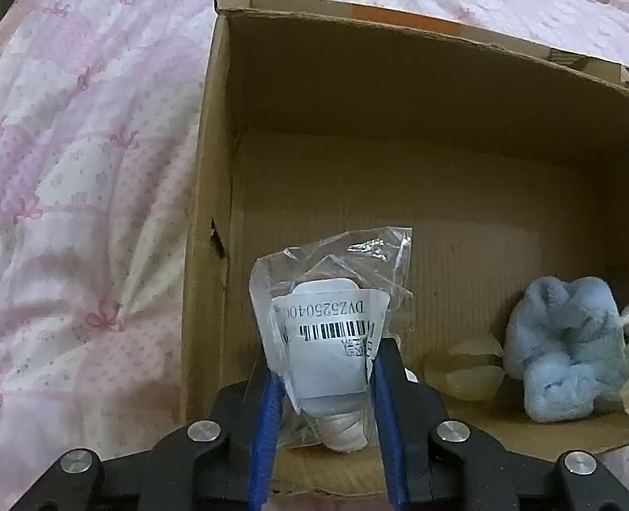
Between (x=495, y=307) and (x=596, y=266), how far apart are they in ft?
0.327

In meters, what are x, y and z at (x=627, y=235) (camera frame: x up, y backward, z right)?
(0.012, -0.248, 0.225)

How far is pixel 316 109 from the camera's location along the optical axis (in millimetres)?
228

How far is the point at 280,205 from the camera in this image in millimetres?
248

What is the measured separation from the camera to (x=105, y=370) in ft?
0.667

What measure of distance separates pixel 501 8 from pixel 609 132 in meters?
0.463

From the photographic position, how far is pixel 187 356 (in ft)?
0.423

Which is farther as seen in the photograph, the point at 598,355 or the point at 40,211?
the point at 40,211

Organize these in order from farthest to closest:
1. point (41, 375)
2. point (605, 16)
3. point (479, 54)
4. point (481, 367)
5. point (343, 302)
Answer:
point (605, 16) → point (481, 367) → point (41, 375) → point (479, 54) → point (343, 302)

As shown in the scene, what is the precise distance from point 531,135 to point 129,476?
10.71 inches

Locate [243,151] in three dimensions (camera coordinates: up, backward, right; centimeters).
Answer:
(6.2, -25.1, -4.3)

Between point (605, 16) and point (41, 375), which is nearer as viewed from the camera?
point (41, 375)

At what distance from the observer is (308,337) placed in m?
0.117

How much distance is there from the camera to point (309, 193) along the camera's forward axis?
251mm

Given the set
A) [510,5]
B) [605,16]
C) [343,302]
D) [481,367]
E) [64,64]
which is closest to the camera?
[343,302]

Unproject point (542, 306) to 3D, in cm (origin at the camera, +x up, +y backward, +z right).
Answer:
(-3.2, -23.1, 13.7)

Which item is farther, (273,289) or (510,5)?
(510,5)

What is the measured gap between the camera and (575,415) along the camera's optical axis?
187 millimetres

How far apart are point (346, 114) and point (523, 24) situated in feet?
1.631

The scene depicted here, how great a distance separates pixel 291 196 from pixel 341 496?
6.71 inches

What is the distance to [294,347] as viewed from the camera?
0.117 meters

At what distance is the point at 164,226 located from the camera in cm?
25.9

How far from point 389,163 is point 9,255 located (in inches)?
10.15
